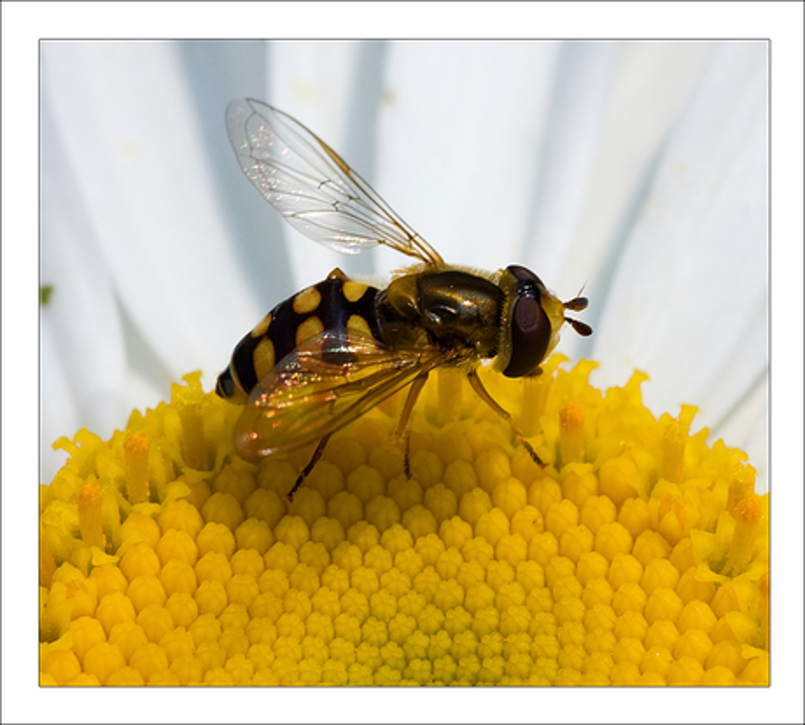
Question: How long would the hoverfly at [363, 319] be if I held it up to a ruler, in metres?
Answer: 0.012

